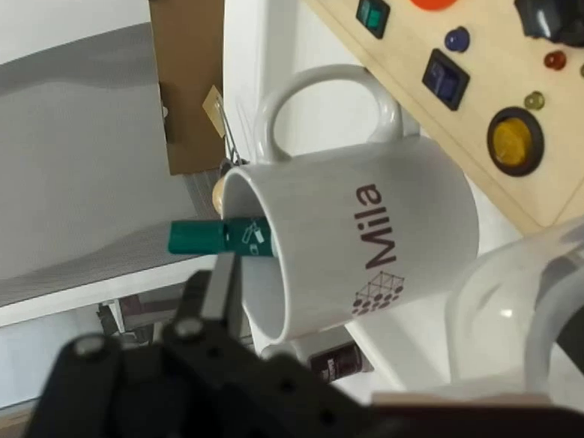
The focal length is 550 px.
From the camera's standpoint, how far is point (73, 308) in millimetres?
3282

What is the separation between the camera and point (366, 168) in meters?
0.250

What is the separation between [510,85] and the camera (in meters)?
0.186

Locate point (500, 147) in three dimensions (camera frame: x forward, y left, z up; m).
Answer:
(0.195, -0.073, 0.025)

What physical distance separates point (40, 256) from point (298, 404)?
0.956 m

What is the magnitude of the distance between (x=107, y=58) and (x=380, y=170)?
95.3 centimetres

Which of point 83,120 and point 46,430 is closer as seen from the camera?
point 46,430

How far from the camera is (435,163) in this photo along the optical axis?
26.0 centimetres

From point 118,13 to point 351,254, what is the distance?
10.491 ft

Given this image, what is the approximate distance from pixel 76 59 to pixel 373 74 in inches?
37.41

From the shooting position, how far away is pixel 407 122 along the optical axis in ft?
0.919

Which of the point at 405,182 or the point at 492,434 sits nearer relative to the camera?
the point at 492,434

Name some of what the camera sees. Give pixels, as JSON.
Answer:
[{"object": "clear jug", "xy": [498, 318]}]

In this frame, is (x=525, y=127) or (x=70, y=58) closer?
(x=525, y=127)

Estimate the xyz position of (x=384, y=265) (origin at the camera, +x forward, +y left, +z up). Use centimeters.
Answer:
(24.0, -4.0, -2.0)

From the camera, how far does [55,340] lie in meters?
3.203

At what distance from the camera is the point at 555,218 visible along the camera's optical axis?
0.587ft

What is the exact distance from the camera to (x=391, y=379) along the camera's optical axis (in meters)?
0.315
